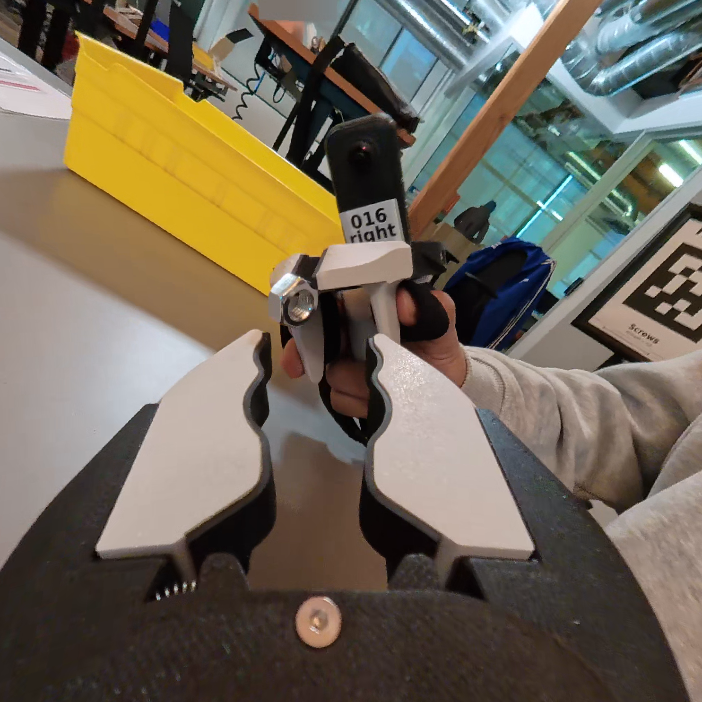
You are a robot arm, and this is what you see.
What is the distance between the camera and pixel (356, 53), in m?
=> 1.448
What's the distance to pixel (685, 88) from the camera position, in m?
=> 3.192
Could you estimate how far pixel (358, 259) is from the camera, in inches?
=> 5.5
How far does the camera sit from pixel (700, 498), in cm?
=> 25.2
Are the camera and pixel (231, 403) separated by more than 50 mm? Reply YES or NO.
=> YES.
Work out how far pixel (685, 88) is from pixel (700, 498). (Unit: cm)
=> 430.1
